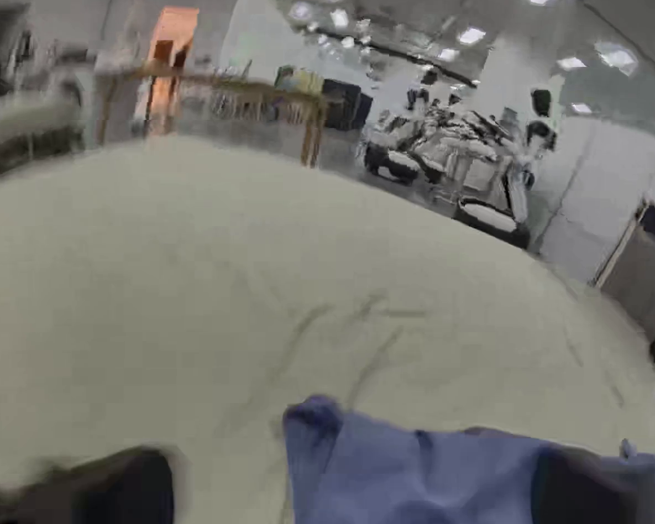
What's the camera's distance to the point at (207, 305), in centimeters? The camera is 33.1 cm from the point at (207, 305).
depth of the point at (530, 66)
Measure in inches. Close to 169.7 in.
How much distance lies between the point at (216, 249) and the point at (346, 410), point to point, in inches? They're about 11.7 in apart.
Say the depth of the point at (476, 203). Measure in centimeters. It's 258.8 cm away.
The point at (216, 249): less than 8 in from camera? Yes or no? no
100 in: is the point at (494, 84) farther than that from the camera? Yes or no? yes
